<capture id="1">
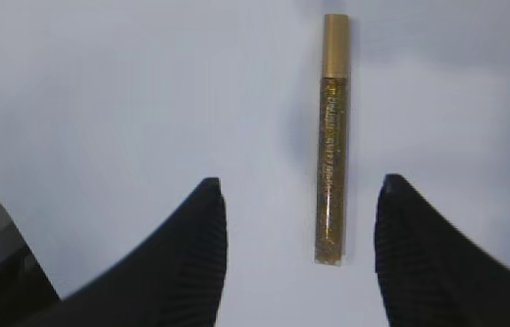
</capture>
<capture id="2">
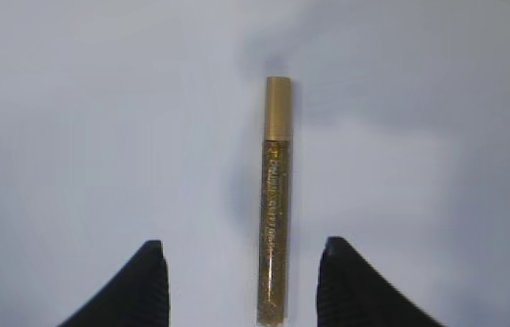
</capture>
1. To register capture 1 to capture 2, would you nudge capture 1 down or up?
down
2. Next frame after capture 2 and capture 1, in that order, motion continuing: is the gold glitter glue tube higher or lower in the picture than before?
higher
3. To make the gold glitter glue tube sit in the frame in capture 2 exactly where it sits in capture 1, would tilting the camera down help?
yes
